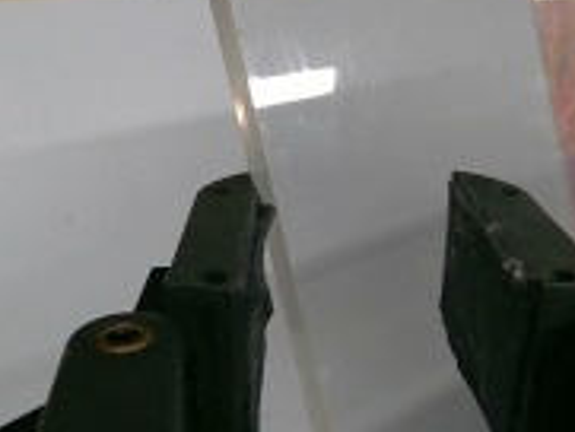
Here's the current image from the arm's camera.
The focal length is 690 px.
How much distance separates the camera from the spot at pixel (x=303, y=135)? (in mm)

117 mm from the camera.

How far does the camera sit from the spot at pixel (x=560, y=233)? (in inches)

3.5 in, roughly.

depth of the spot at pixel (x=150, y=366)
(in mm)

70 mm.

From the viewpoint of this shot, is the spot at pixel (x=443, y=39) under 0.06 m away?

No.

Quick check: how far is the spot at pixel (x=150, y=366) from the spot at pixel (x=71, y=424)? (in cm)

Around 1.0 cm, point to point.

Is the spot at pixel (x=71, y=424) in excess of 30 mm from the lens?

Yes.

